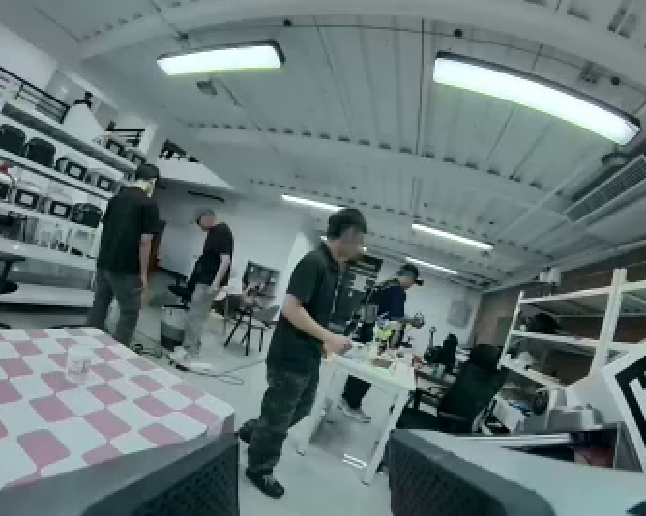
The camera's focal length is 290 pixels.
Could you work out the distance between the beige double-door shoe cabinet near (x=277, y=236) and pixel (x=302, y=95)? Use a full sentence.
I don't see any beige double-door shoe cabinet in this image.
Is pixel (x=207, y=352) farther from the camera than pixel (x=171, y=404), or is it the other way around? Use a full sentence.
Of pixel (x=207, y=352) and pixel (x=171, y=404), the one farther from the camera is pixel (x=207, y=352).
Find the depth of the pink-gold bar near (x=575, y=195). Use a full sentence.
I can't answer that: there isn't a pink-gold bar in the photo.
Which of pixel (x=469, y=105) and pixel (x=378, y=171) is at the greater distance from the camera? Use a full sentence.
Between pixel (x=469, y=105) and pixel (x=378, y=171), the greater distance from the camera belongs to pixel (x=378, y=171).
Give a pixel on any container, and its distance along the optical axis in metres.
(x=78, y=360), 0.49 m
